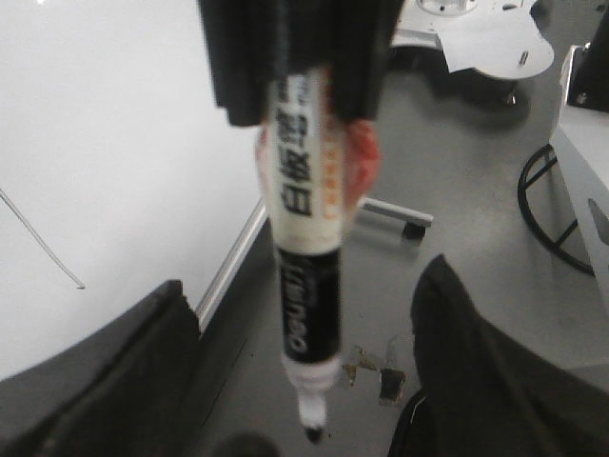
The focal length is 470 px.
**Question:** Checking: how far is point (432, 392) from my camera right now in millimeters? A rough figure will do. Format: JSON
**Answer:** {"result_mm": 108}

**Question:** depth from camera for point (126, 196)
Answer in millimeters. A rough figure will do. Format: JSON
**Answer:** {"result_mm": 355}

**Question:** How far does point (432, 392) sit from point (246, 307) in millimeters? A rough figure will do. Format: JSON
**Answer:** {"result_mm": 1114}

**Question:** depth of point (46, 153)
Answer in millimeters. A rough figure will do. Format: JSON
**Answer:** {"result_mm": 316}

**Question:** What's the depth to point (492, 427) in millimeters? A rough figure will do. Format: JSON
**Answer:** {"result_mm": 81}

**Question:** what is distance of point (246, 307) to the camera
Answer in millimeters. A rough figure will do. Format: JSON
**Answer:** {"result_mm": 1187}

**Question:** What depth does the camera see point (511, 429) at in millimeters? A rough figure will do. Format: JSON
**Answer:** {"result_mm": 75}

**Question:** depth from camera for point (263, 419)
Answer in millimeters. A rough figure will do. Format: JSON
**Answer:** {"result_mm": 1011}

